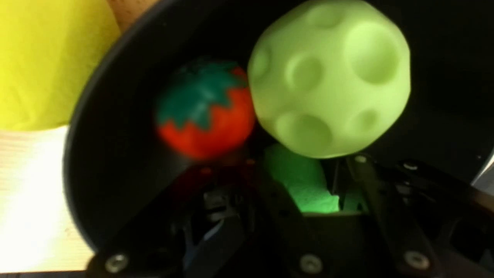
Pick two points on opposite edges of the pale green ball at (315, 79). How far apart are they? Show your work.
Actual size ~ 6.0 cm
Edges: (248, 81), (410, 77)
Size in the image = sqrt((410 - 248)**2 + (81 - 77)**2) = 162 px
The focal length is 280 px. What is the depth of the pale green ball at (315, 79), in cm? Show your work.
Depth = focal length * actual size / size in the image = 280 * 6.0 / 162 = 10.4 cm
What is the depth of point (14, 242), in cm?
18.1
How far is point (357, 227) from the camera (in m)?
0.09
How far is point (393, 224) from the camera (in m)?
0.08
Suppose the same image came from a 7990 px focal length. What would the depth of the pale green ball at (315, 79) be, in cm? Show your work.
Depth = focal length * actual size / size in the image = 7990 * 6.0 / 162 = 295.9 cm
